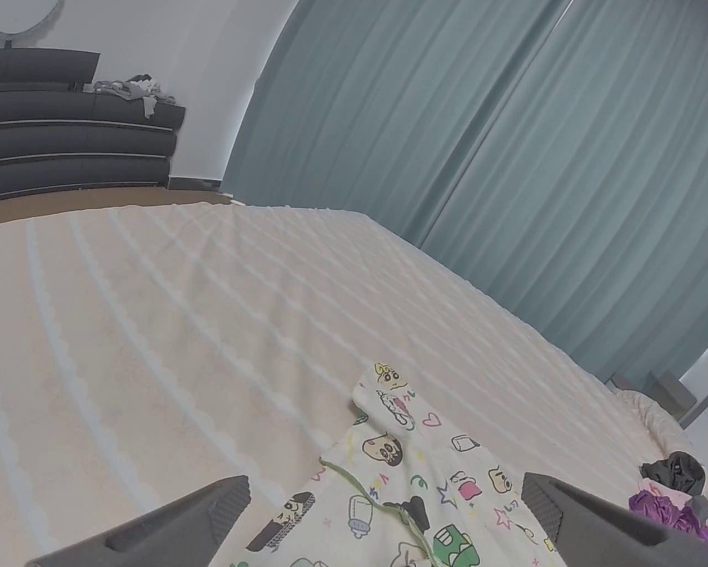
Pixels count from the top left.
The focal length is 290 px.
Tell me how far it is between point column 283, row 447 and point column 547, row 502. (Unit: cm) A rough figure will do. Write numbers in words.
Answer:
twenty-three centimetres
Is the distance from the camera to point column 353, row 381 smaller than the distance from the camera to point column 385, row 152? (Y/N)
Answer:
Y
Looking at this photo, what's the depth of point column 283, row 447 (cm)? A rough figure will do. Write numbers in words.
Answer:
twenty-three centimetres
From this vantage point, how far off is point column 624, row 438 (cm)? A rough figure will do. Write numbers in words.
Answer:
fifty-five centimetres
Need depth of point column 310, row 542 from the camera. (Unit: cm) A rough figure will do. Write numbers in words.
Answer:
sixteen centimetres
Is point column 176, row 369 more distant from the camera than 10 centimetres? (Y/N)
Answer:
Y
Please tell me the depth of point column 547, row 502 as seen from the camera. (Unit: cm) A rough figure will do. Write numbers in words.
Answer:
six centimetres
